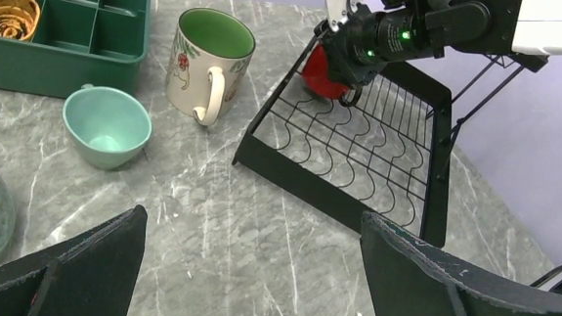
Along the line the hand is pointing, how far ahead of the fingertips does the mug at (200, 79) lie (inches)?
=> 13in
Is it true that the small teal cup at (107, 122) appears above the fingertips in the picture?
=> yes
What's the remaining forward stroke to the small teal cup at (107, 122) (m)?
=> 0.25m
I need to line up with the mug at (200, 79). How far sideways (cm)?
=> left: 8cm
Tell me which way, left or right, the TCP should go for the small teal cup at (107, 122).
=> left
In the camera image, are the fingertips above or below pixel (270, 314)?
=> above
